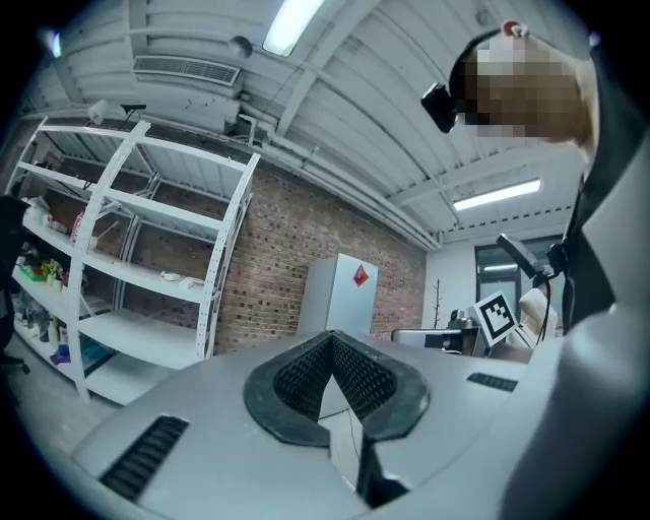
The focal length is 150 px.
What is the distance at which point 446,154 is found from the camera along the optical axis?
4.485ft

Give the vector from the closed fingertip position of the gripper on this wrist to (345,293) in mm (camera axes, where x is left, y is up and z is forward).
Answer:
(-142, -237, 1142)

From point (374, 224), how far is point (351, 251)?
717mm

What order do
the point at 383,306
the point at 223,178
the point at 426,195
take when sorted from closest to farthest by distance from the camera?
the point at 223,178 < the point at 426,195 < the point at 383,306

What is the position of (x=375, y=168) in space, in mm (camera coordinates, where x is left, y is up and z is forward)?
(-662, 1261, 1911)

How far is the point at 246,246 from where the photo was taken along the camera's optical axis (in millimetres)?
1428

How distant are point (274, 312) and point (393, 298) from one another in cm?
206.1

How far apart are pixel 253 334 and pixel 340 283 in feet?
3.398

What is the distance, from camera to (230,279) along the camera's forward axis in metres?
1.317

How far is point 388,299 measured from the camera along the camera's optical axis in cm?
251.6

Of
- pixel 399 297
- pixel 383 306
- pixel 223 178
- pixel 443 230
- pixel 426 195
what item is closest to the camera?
pixel 223 178

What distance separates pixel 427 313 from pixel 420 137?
11.426ft

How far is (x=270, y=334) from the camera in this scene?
146.0 cm

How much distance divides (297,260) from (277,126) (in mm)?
1499

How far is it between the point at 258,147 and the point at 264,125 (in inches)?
10.17

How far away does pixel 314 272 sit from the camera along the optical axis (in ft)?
5.047

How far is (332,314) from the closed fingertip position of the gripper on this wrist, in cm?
112.3

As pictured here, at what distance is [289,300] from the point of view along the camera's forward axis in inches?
63.75

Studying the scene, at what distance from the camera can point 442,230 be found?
306.7cm

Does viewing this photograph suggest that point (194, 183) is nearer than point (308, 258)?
Yes

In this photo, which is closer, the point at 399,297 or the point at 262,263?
the point at 262,263

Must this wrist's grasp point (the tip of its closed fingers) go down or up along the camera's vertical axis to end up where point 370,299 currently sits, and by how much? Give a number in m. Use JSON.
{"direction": "down", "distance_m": 0.336}

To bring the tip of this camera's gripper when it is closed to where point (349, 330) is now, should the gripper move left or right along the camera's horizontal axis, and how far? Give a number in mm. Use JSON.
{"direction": "right", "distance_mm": 183}

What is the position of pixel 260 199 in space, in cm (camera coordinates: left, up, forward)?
(73.5, 64.3, 154.0)

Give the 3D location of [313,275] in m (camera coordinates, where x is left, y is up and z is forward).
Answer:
(0.146, -0.178, 1.543)

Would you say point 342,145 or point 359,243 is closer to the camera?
point 342,145

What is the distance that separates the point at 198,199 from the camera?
1189 millimetres
